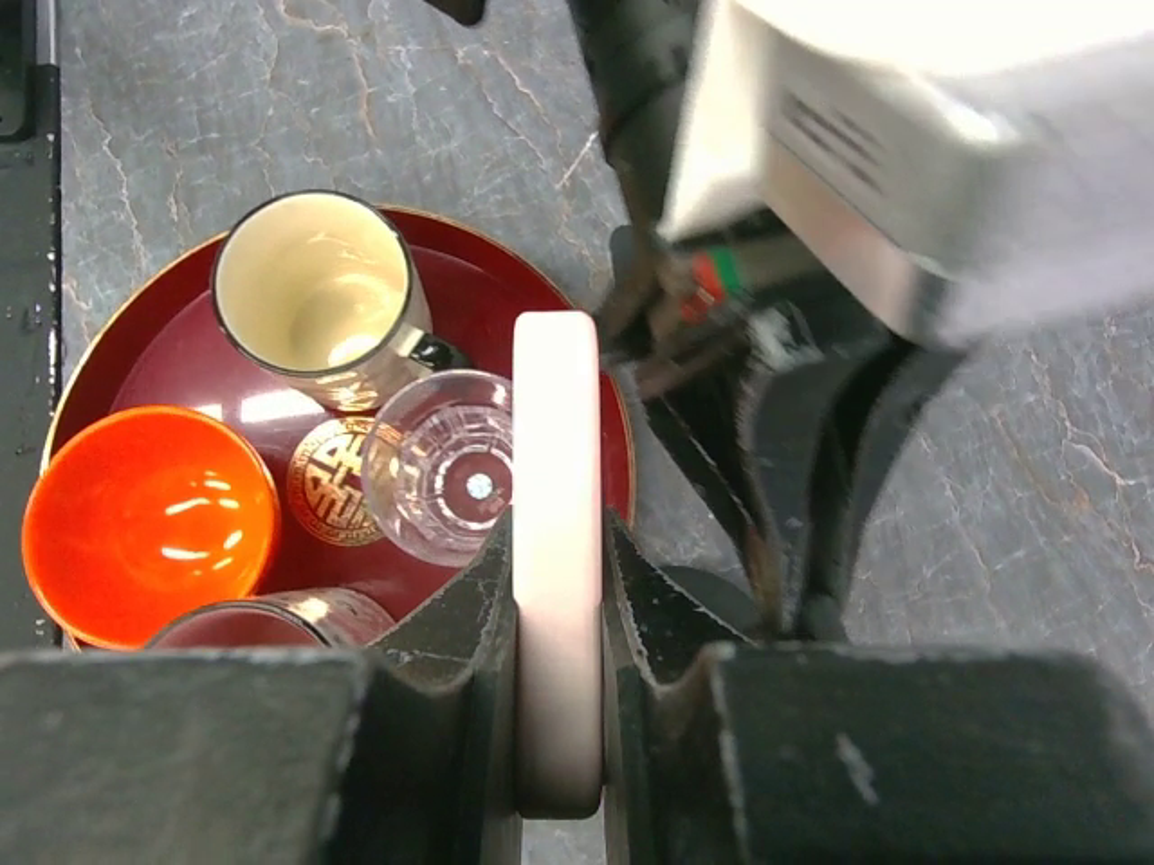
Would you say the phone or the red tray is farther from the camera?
the red tray
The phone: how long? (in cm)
6.6 cm
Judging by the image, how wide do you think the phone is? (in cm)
1.2 cm
